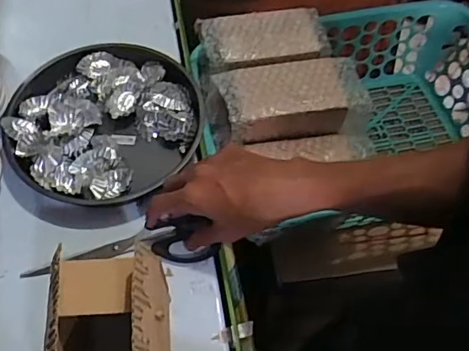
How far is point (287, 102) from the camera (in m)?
0.605
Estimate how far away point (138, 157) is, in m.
0.541
